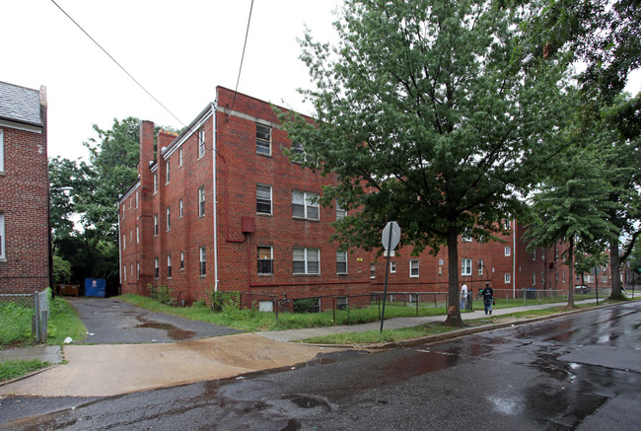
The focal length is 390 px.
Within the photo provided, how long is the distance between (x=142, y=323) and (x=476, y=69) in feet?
46.6

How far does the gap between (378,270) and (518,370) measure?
23977 mm

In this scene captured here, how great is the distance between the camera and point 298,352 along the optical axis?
9031mm

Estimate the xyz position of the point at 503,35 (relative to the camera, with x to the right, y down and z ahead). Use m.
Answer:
(5.87, -5.79, 12.48)

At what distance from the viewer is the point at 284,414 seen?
492 centimetres

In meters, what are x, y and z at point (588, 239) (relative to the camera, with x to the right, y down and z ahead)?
(16.18, 1.43, 23.50)

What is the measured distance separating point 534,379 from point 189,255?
55.7 ft

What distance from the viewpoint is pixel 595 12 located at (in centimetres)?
738

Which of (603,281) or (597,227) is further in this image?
(603,281)

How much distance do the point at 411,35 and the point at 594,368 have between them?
10313mm

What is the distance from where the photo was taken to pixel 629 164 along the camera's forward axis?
90.9 feet

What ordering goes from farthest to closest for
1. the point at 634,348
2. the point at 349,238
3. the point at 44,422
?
1. the point at 349,238
2. the point at 634,348
3. the point at 44,422

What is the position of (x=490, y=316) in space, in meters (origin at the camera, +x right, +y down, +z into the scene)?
(7.56, 4.47, 17.30)

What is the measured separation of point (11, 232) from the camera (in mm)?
13883

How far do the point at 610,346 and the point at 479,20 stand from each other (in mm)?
10216

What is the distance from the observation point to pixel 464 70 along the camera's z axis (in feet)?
41.1

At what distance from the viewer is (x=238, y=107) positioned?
18094 millimetres

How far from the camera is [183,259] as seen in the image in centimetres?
2078

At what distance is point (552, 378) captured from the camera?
680cm

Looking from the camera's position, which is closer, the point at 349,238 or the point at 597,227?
the point at 349,238

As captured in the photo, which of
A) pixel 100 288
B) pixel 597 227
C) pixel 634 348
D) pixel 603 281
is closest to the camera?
pixel 634 348

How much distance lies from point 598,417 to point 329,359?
4.86 m

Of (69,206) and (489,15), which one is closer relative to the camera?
(489,15)
